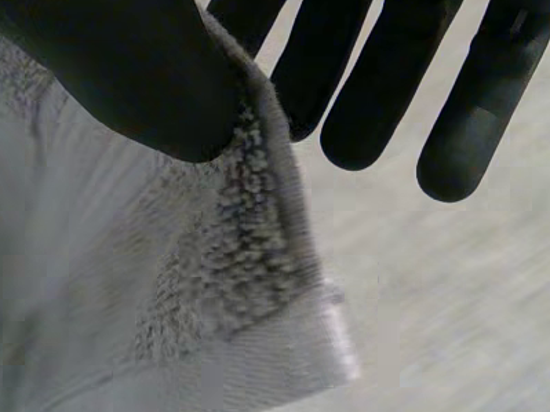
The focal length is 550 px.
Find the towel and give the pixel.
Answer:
[126,299]

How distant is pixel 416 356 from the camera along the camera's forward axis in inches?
22.56

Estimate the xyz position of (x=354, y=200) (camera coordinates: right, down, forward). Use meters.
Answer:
(0.085, -0.006, 0.576)

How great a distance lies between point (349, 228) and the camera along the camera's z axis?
578 mm

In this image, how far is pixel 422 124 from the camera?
22.16 inches

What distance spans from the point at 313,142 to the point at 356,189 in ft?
0.22

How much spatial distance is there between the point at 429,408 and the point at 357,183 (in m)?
0.25

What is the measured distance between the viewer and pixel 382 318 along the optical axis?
1.892 ft

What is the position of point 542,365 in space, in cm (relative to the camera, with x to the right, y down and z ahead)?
(27.4, 16.4, 55.4)

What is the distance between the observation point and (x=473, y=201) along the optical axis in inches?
21.98

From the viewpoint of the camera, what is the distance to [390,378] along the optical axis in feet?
1.90

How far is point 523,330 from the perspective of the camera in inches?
21.89

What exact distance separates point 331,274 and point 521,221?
0.20 meters

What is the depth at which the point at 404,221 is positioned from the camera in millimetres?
569

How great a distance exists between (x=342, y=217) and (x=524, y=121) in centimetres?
21.1
